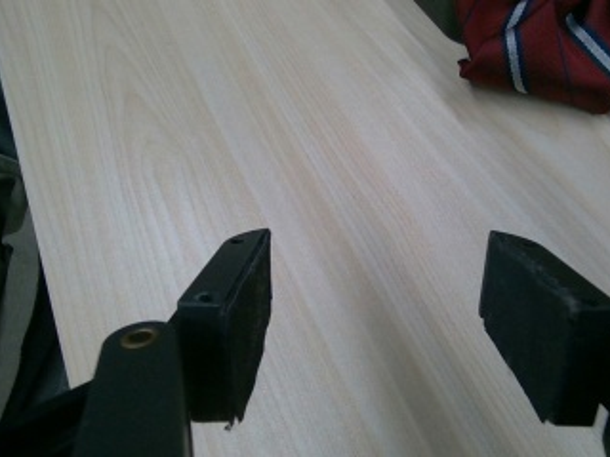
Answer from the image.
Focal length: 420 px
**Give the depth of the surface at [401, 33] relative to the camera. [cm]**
20.9 centimetres

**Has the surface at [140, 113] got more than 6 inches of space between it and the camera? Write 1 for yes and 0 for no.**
1

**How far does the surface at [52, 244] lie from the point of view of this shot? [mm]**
210 millimetres

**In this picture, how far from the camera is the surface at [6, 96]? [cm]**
25.4 centimetres

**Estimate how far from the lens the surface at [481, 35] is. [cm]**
17.0 centimetres

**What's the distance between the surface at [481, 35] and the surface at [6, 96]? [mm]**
262 millimetres

